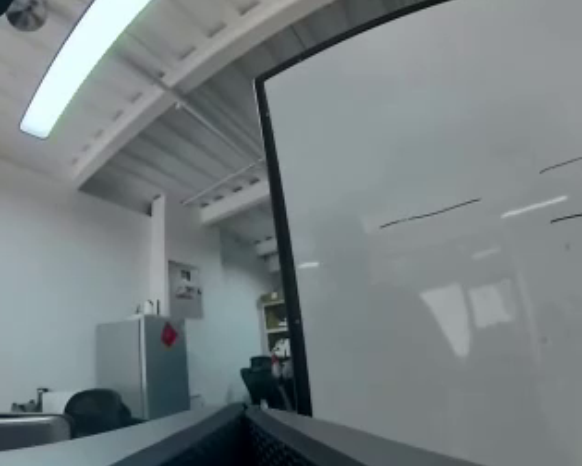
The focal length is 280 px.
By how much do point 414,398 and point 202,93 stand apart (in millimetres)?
2355

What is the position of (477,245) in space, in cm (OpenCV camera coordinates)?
(22.7, 1.1, 31.5)

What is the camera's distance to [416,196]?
364 millimetres

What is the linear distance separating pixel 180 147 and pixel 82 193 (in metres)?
1.184

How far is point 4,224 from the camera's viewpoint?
1.682m

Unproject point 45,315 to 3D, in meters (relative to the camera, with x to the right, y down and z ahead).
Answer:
(-2.095, 0.678, 1.777)

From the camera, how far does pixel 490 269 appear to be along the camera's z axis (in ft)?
0.987

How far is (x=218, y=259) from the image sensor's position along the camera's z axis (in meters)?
3.749

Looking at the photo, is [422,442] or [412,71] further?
[412,71]

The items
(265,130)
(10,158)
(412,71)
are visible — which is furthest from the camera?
(10,158)

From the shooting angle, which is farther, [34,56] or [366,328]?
[34,56]

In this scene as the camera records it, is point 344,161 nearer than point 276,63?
Yes

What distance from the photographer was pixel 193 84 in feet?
5.659

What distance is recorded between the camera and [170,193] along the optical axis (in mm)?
3281

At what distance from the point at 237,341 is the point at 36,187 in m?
3.014

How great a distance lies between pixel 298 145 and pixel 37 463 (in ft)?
1.598

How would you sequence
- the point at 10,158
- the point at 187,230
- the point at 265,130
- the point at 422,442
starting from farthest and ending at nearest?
the point at 187,230, the point at 10,158, the point at 265,130, the point at 422,442

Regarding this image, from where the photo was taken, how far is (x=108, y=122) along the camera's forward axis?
2.053 m

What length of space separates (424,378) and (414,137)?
318 millimetres

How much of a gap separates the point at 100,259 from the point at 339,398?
2.905 m

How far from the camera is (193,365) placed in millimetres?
2768

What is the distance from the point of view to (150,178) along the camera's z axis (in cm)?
294.7

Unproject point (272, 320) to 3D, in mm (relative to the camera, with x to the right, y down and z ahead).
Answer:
(-259, 1311, 4028)
